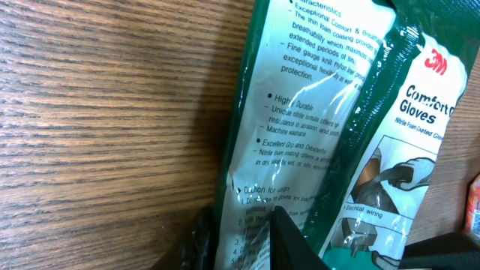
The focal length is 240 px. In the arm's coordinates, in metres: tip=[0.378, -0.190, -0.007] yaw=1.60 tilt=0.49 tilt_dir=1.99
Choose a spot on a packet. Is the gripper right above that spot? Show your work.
Packet: pixel (312, 46)
Where the gripper would land: (237, 221)
Error right in the image: about 0.027 m
Error up in the image: about 0.065 m
Image right, in the arm's axes = (cos(yaw), sin(yaw)) = (cos(1.60), sin(1.60)) = (-0.029, 1.000)
Image up, in the arm's axes = (-sin(yaw), cos(yaw)) = (-1.000, -0.029)
Move = error right * image right + error up * image up = 0.027 * (-0.029, 1.000) + 0.065 * (-1.000, -0.029) = (-0.066, 0.025) m
Goal = tip + move = (0.378, -0.190) + (-0.066, 0.025) = (0.312, -0.165) m
Distance to move = sqrt((-0.066)^2 + 0.025^2) = 0.071 m
Lined up (within 0.02 m)? 0.071 >= 0.02, so no
